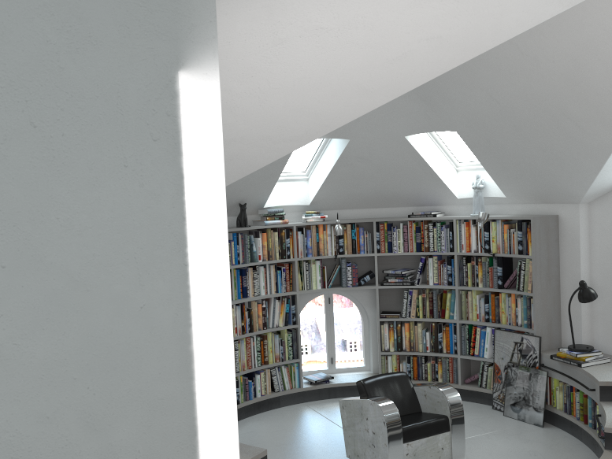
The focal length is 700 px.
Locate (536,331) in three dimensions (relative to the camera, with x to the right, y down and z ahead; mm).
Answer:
(2320, 1022, 7067)

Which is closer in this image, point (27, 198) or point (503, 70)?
point (27, 198)

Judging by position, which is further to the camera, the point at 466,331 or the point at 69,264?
the point at 466,331

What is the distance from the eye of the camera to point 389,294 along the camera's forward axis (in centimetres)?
834

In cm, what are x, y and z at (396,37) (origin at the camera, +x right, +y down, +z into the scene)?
(43, -92, 336)

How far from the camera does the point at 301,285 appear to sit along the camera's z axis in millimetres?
7970

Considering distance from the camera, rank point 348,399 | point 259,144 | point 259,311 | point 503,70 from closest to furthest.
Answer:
point 259,144, point 503,70, point 348,399, point 259,311

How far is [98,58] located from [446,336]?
6.19 metres

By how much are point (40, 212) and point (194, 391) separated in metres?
0.87

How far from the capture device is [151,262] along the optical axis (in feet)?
8.35

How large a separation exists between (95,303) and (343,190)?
5.65 metres

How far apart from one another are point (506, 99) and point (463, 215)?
8.18ft

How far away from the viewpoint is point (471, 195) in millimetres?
7794

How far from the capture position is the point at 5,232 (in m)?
2.34

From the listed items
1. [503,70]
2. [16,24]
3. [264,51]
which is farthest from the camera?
[503,70]

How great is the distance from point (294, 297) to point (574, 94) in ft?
12.8

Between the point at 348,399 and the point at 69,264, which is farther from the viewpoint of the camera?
the point at 348,399

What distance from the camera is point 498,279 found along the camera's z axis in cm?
746

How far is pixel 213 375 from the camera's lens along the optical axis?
105 inches

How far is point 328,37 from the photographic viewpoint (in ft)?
10.6

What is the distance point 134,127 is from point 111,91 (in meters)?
0.15

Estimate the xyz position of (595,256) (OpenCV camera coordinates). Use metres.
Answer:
(2.85, 0.26, 6.92)

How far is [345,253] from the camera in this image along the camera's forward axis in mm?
8068
